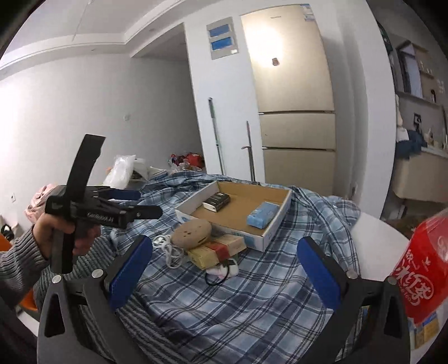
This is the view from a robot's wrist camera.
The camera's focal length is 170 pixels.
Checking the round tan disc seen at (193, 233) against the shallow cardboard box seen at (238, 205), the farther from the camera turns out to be the shallow cardboard box.
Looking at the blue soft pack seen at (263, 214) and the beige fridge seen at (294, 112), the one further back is the beige fridge.
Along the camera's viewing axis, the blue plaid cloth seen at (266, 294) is 8.6 inches out.
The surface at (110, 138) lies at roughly 85.5 inches from the camera.
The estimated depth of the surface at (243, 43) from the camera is 51.4 inches.
